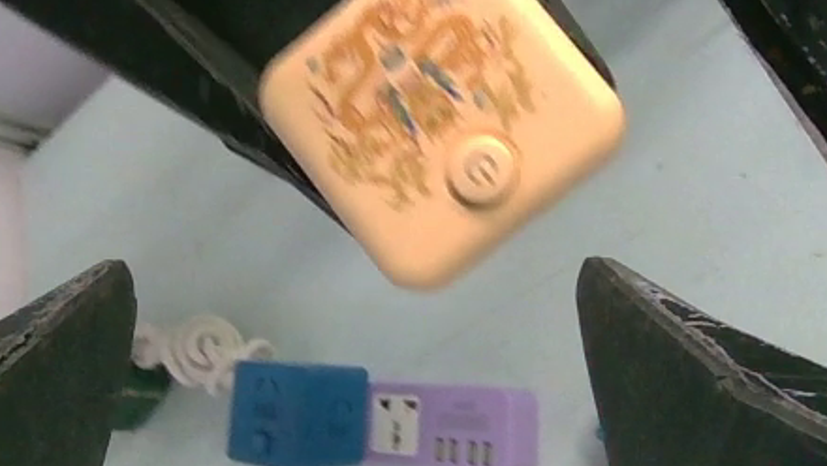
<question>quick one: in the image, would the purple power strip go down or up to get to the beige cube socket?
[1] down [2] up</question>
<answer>[2] up</answer>
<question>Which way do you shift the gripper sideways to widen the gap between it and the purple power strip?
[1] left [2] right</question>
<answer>[1] left</answer>
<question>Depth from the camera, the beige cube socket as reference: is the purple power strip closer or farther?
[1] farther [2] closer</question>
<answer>[1] farther</answer>
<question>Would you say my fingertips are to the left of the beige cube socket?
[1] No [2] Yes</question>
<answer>[2] Yes</answer>
